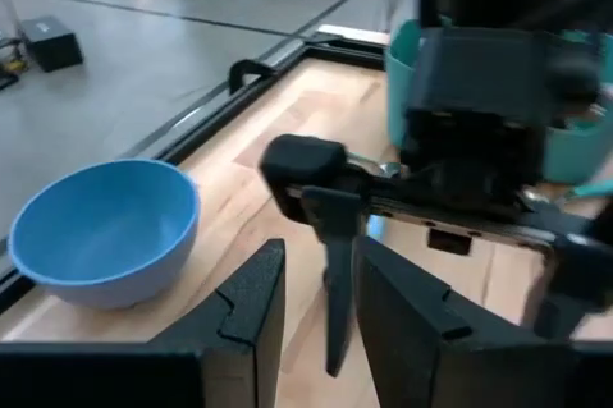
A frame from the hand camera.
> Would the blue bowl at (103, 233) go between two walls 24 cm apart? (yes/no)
yes
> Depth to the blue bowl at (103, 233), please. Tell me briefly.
Approximately 39.9 cm.
